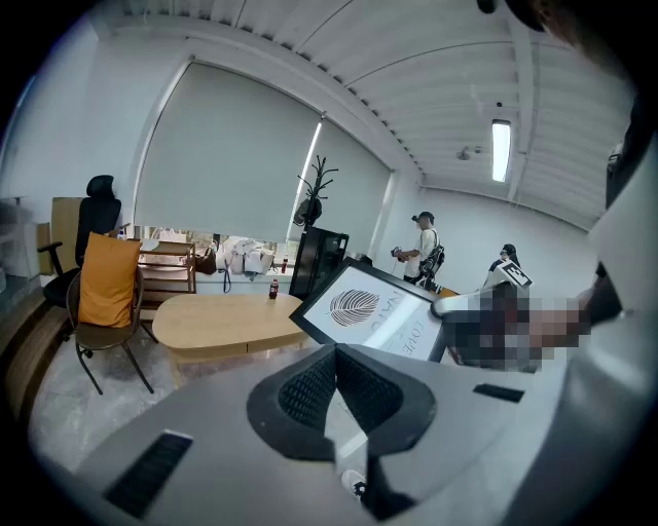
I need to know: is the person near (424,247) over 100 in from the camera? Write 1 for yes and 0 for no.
0

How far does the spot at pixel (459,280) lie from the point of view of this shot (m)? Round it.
2.63

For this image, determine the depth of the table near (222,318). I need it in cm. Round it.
76

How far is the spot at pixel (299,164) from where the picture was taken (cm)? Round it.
171

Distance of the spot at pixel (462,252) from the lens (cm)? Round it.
261

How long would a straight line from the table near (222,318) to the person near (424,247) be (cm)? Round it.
215

